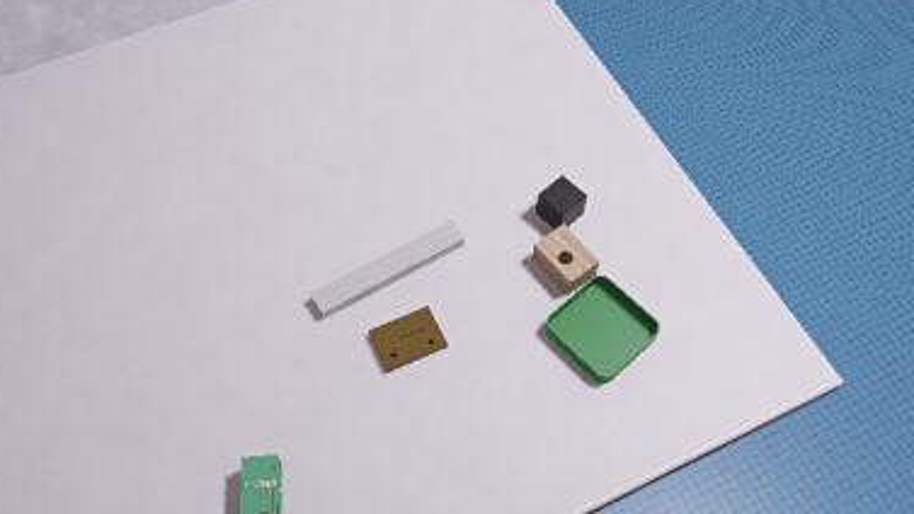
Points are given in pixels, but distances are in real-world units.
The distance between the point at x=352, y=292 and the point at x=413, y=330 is 0.093 meters.
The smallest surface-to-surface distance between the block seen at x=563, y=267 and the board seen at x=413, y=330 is 0.155 meters.
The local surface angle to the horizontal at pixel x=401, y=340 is 1°.
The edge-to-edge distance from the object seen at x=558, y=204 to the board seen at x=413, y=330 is 0.205 meters.
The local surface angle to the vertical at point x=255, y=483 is 90°.
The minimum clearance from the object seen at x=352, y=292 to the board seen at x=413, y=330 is 0.047 meters.
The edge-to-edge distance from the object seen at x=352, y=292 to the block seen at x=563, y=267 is 0.092 meters.
